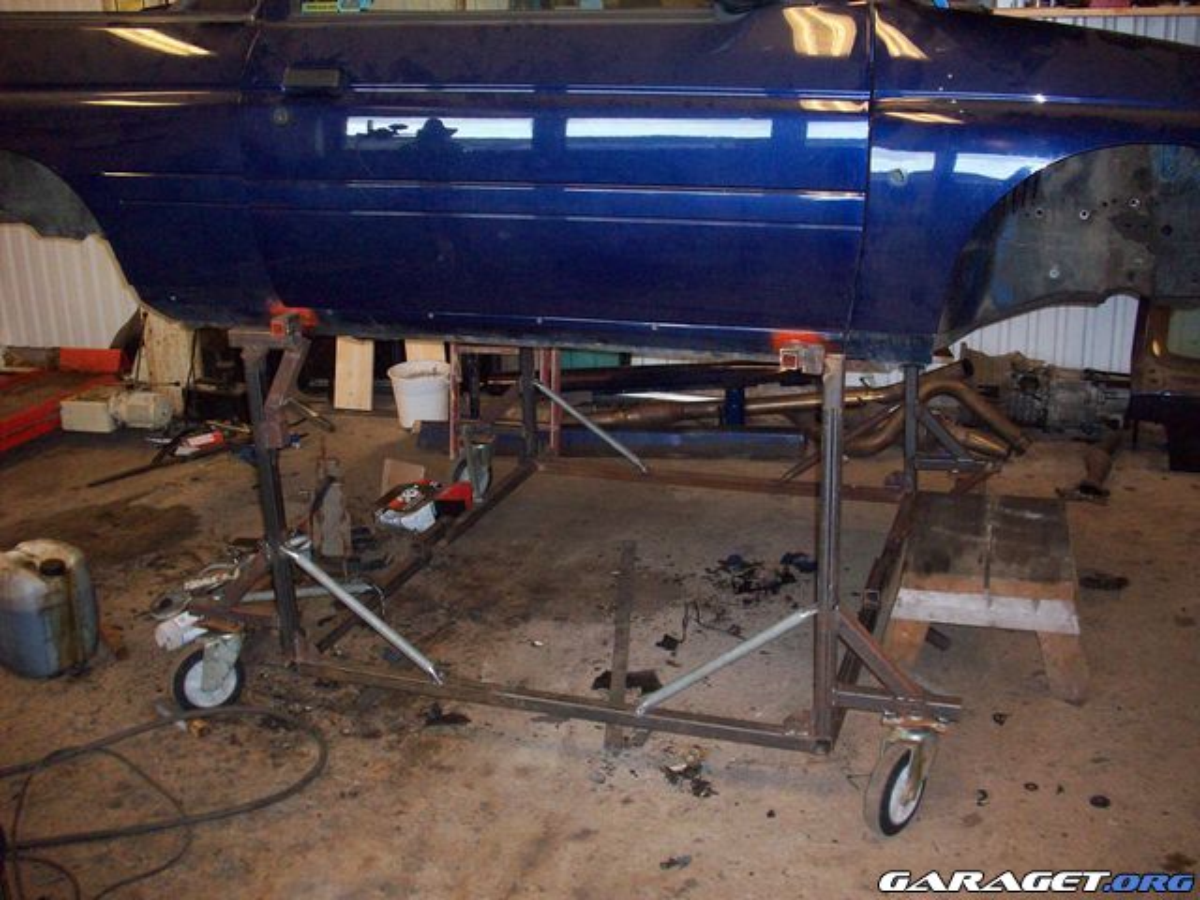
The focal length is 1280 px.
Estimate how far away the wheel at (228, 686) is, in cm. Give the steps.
Opposite edges: (172, 679), (245, 679)
True size ~ 16.3 cm
Apparent size = 245 - 172 = 73 px
Depth = focal length * true size / apparent size = 1280 * 16.3 / 73 = 285.8 cm
